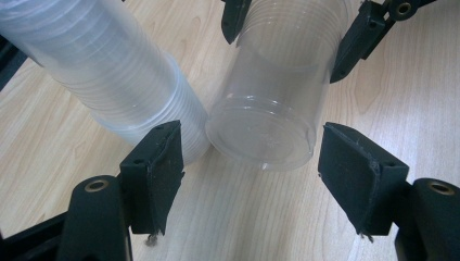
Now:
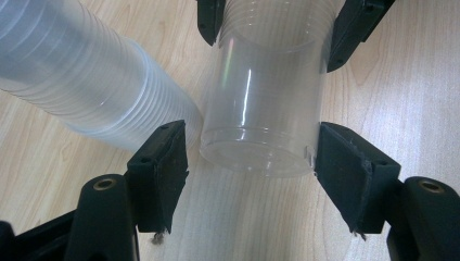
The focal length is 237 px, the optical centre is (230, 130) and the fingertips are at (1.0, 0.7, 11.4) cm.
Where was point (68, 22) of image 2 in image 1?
[113, 17]
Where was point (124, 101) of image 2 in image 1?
[153, 106]
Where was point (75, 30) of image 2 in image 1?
[117, 25]
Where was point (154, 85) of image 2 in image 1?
[181, 94]
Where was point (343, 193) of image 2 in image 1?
[349, 194]
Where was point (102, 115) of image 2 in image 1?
[131, 116]
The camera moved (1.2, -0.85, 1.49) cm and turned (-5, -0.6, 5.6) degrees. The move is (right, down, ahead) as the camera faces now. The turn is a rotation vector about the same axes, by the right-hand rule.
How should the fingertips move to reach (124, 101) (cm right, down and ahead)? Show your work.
Match in image 1: (153, 106)
Lens distortion: small
Without the rotation = (153, 106) rotated by (5, 0.6, -5.6) degrees = (152, 93)
Parallax in x = 152 - 124 = 28 px
Pixels from centre = 152 - 230 = -78 px
Depth = (focal length * move right - pixels from centre * move ahead) / parallax = (237 * 1.2 - (-78) * 1.49) / 28 = (284.4 - (-116.22)) / 28 = 400.62 / 28 = 14.3 cm
Right of the camera = (x - centre x) * depth / focal length = (124 - 230) * 14.3 / 237 = -6.4 cm
Down from the camera = (y - centre y) * depth / focal length = (101 - 130) * 14.3 / 237 = -1.7 cm
Offset = (right, down, depth) - fingertips = (-6.4, -1.7, 14.3) - (1.0, 0.7, 11.4) = (-7.4, -2.4, 2.9) cm
If I closed now, would that point be between the fingertips? no
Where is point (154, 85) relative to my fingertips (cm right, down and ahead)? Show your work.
Match in image 1: (181, 94)
Lens distortion: small
Without the rotation = (181, 94) rotated by (5, 0.6, -5.6) degrees = (178, 78)
Parallax in x = 178 - 154 = 24 px
Pixels from centre = 178 - 230 = -52 px
Depth = (focal length * move right - pixels from centre * move ahead) / parallax = (237 * 1.2 - (-52) * 1.49) / 24 = (284.4 - (-77.48)) / 24 = 361.88 / 24 = 15.1 cm
Right of the camera = (x - centre x) * depth / focal length = (154 - 230) * 15.1 / 237 = -4.8 cm
Down from the camera = (y - centre y) * depth / focal length = (85 - 130) * 15.1 / 237 = -2.9 cm
Offset = (right, down, depth) - fingertips = (-4.8, -2.9, 15.1) - (1.0, 0.7, 11.4) = (-5.8, -3.6, 3.7) cm
If I closed now, would that point be between the fingertips? no
